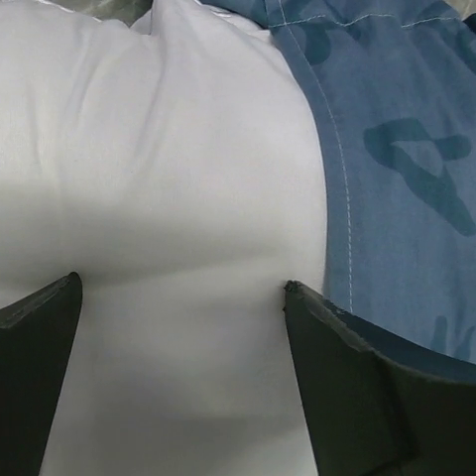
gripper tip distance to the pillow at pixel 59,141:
7.1 cm.
